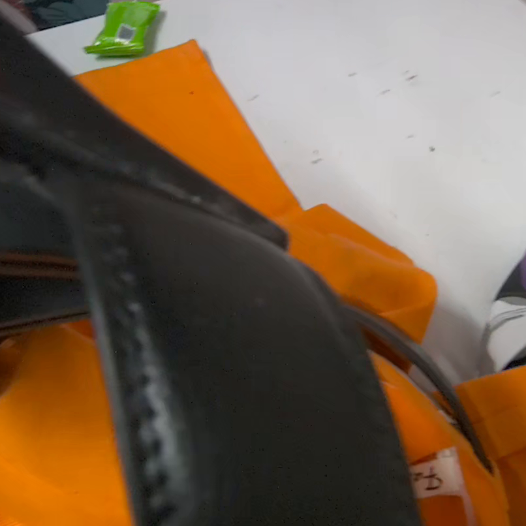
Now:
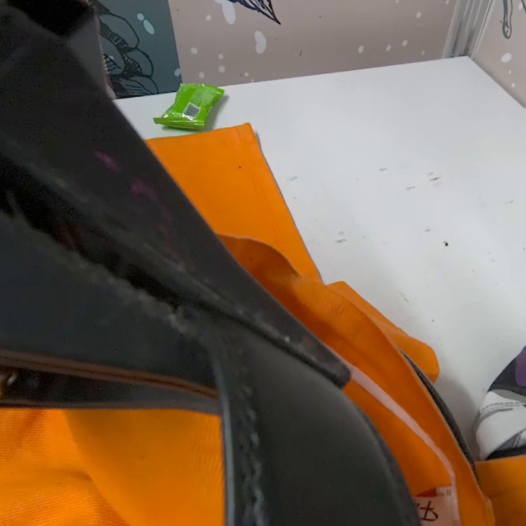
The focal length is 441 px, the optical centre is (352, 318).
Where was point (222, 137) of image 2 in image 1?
[166, 60]
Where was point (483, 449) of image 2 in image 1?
[498, 361]
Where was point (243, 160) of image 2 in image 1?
[194, 84]
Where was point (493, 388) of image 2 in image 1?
[500, 297]
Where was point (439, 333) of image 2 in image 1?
[435, 246]
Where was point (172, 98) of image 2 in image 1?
[101, 22]
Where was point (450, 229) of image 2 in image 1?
[434, 132]
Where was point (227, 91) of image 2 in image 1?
[163, 5]
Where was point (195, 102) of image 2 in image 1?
[128, 22]
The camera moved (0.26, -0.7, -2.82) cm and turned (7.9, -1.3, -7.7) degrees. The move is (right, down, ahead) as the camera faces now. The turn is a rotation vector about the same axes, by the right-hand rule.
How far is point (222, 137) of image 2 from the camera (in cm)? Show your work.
Match in image 1: (166, 60)
Lens distortion: small, but non-square pixels can throw off triangulation
Depth ≈ 49.3 cm
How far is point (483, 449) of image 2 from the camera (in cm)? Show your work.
Match in image 1: (498, 361)
Lens distortion: small, but non-square pixels can throw off triangulation
Depth ≈ 28.7 cm
